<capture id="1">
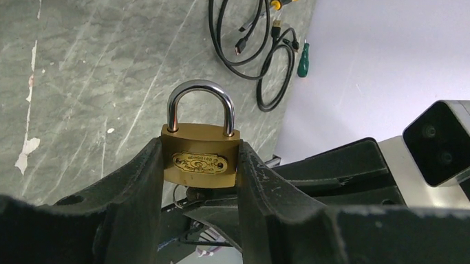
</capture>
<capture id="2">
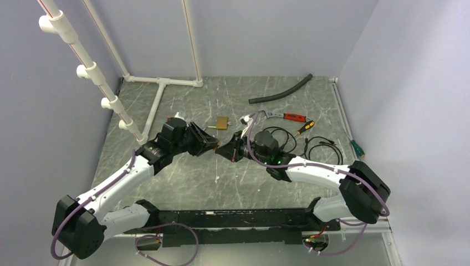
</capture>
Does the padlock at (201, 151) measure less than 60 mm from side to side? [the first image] Yes
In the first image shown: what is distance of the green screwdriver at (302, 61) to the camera About 736 mm
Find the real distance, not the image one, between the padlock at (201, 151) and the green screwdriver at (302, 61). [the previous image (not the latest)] About 657 mm
